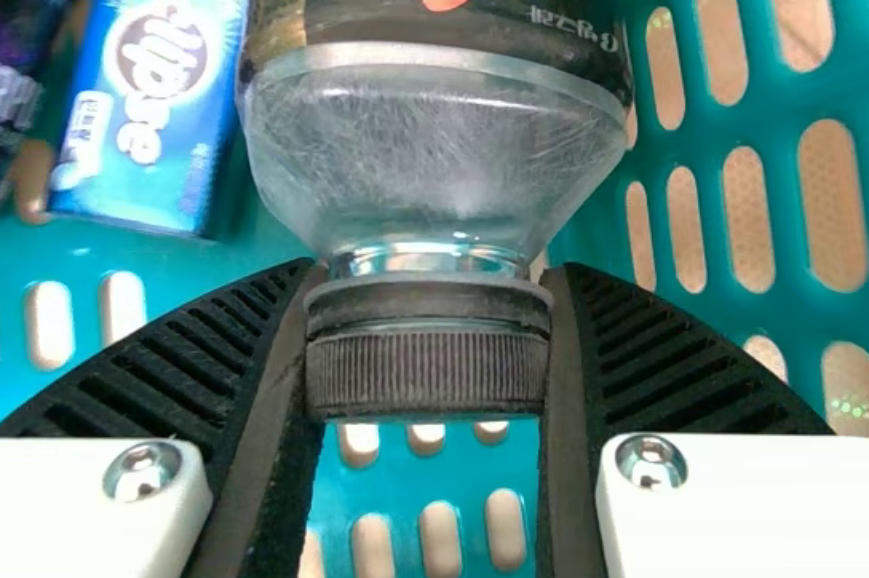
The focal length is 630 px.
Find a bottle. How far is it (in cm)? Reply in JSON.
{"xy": [436, 80], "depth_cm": 8.8}
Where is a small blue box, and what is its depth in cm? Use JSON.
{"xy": [152, 115], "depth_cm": 14.2}
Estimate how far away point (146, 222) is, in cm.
14.0
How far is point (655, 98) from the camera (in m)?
0.133
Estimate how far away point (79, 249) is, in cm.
16.1
